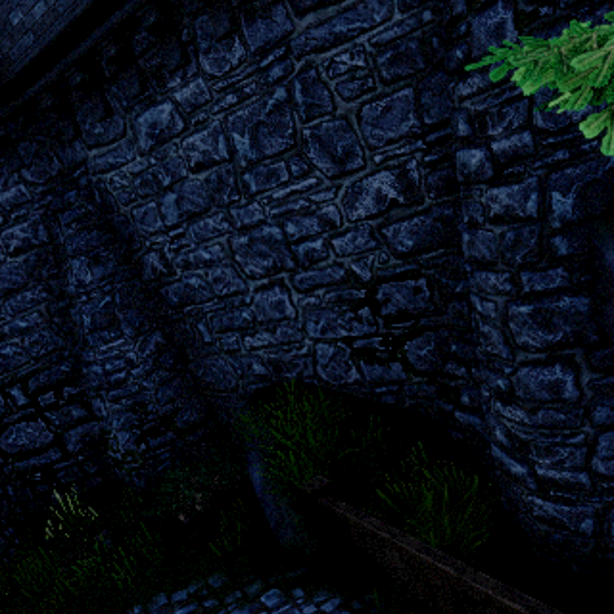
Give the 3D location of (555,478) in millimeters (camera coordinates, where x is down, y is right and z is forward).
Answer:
(1919, 2662, 6933)

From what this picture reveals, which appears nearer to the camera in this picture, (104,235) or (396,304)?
(396,304)

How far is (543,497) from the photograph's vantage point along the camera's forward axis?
23.5ft

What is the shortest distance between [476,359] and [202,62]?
5.65m

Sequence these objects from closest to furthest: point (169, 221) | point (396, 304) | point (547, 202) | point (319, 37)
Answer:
point (547, 202)
point (319, 37)
point (396, 304)
point (169, 221)

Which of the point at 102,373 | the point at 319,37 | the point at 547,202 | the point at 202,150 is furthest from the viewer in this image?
the point at 102,373

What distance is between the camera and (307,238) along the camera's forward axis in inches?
376

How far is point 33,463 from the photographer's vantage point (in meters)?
12.9

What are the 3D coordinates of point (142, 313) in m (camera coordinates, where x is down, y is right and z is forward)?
(0.17, -3.23, 11.79)

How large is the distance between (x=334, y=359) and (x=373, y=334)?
916 millimetres

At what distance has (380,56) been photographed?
799cm

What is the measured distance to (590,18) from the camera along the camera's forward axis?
6532 millimetres

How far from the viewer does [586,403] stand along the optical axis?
6.58 metres

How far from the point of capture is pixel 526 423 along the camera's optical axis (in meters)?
7.03

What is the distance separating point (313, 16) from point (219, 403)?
278 inches

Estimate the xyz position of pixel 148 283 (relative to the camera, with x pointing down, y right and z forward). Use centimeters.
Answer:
(-43, -314, 1196)

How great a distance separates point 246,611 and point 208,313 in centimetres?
555

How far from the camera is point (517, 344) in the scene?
7.00 meters

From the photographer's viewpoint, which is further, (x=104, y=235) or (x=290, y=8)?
(x=104, y=235)

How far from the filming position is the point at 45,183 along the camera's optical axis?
11.9 m

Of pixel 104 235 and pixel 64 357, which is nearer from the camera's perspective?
pixel 104 235

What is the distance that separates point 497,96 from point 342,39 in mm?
2247

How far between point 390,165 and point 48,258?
24.1 ft
